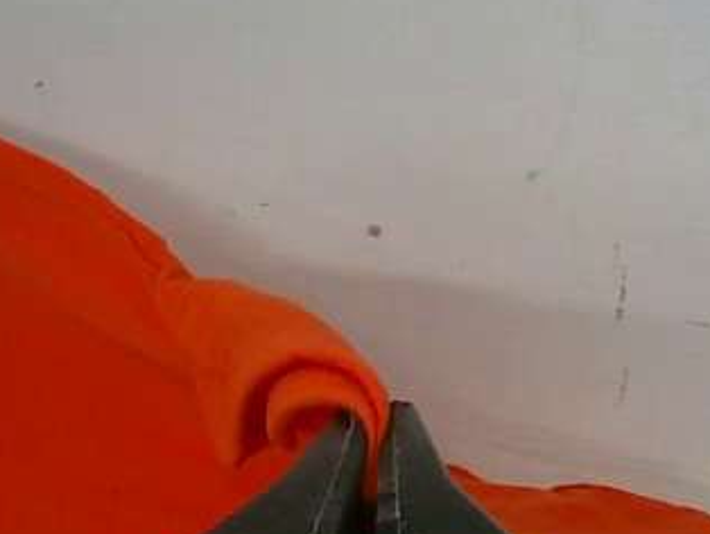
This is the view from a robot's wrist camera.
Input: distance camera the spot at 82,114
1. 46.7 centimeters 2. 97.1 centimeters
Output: 1
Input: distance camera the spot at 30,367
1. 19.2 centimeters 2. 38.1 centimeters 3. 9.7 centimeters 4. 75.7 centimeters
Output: 2
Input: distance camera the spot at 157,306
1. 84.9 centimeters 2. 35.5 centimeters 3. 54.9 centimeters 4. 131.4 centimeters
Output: 2
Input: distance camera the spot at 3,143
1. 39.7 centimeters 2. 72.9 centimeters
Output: 1
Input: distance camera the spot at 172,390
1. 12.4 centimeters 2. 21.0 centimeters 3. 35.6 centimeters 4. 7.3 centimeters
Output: 3
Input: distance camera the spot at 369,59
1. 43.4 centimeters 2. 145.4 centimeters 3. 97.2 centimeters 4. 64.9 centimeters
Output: 1
